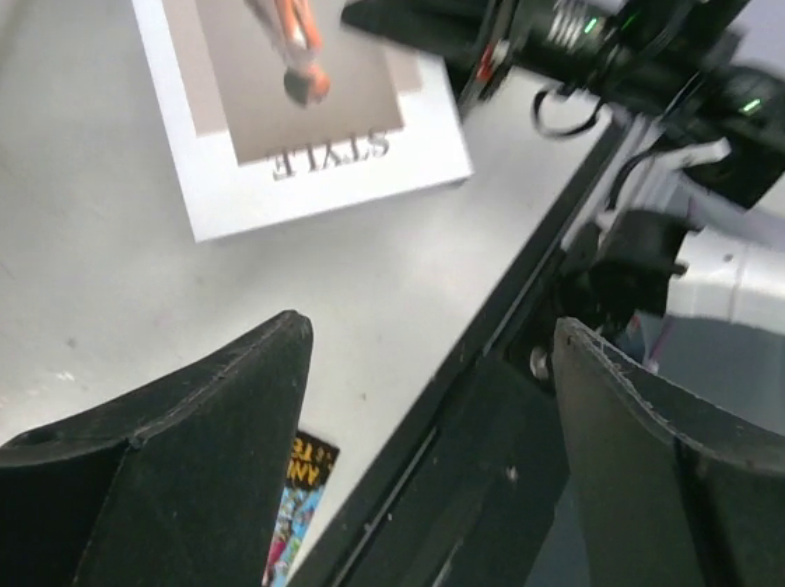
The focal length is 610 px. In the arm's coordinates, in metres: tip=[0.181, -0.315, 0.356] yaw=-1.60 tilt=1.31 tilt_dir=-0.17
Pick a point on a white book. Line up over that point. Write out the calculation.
White book: at (311, 112)
Where the gripper would land: (218, 441)
Offset right in the image: about -0.002 m
Offset up in the image: about 0.163 m
Image right, in the arm's axes = (cos(yaw), sin(yaw)) = (cos(-1.60), sin(-1.60)) = (-0.029, -1.000)
Image up, in the arm's axes = (-sin(yaw), cos(yaw)) = (1.000, -0.029)
Move = offset right * image right + offset up * image up = -0.002 * (-0.029, -1.000) + 0.163 * (1.000, -0.029) = (0.163, -0.003) m
Goal = tip + move = (0.181, -0.315) + (0.163, -0.003) = (0.344, -0.318) m
Distance to move = sqrt(0.163^2 + (-0.003)^2) = 0.163 m
Lined up before moving (within 0.02 m)? 0.163 >= 0.02, so no
